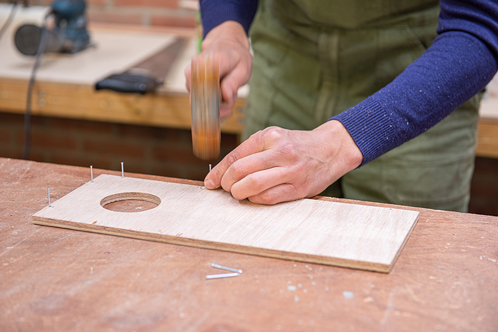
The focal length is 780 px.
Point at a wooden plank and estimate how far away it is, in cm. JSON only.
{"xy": [240, 223], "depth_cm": 82.6}
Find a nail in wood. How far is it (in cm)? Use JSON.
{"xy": [221, 276], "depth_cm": 74.3}
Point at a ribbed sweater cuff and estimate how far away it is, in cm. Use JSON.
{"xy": [369, 129], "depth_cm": 90.1}
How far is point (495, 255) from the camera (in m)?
0.784
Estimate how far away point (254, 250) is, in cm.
78.0
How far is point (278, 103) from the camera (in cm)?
119.2
